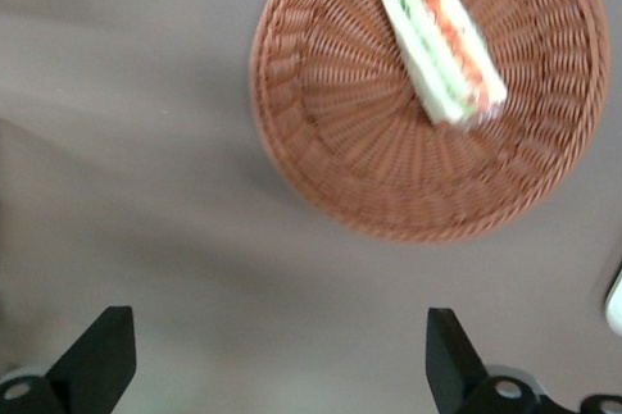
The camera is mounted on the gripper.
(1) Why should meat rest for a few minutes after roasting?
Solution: Resting helps the meat hold on to its juices when it's cut.
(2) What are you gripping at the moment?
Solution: Nothing, my gripper is open and empty.
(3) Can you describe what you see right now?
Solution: I see a round brown wicker basket with a wrapped sandwich in it on a plain grey surface, with my two black gripper fingers at the bottom and part of a white object at the right edge.
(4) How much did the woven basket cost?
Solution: I can't tell its price from the photo.
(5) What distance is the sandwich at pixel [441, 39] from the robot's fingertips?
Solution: 262 millimeters.
